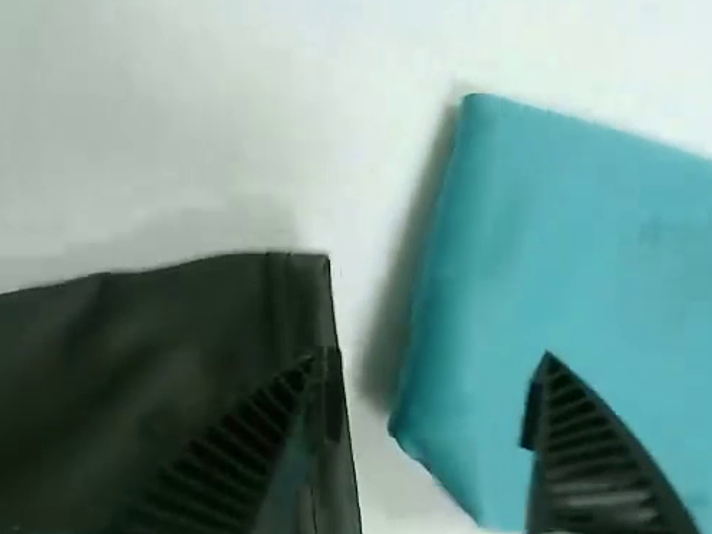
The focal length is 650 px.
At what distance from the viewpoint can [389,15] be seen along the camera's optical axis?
0.217 m

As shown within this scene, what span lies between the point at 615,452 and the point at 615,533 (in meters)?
0.016

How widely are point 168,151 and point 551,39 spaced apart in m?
0.134

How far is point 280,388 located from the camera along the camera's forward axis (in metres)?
0.114

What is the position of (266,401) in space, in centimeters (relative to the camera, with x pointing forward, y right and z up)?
(11.0, -1.5, -2.3)

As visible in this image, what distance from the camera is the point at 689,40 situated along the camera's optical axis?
0.733 ft

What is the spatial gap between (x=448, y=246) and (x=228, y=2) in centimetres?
10.7

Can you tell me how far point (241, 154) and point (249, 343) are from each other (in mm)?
63

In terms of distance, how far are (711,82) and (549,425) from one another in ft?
0.581

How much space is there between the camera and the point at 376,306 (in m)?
0.218

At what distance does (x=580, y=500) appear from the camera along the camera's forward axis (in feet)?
0.287

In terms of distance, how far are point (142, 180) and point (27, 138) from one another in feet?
0.122

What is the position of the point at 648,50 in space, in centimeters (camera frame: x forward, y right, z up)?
(22.3, 10.1, 7.5)

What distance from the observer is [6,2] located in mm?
209

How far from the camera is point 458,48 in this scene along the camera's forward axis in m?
0.218

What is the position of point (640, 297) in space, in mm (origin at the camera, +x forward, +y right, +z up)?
(200, 89, -10)

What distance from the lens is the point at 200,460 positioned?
96 millimetres

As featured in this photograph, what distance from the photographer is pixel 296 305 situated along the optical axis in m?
0.200
